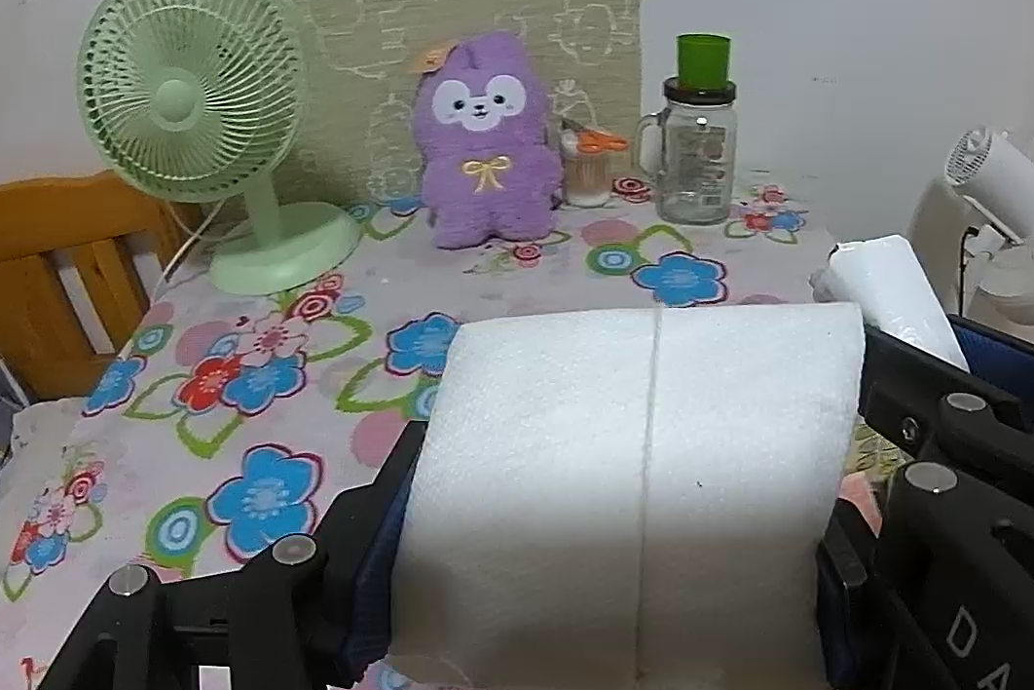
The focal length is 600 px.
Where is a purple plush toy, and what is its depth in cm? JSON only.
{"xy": [491, 167], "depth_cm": 55.9}
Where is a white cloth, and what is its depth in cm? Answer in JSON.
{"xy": [626, 483], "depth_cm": 7.8}
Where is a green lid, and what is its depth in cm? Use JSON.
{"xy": [702, 53], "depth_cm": 53.2}
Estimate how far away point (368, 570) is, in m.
0.070
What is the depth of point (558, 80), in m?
0.658
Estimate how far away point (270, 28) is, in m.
0.387
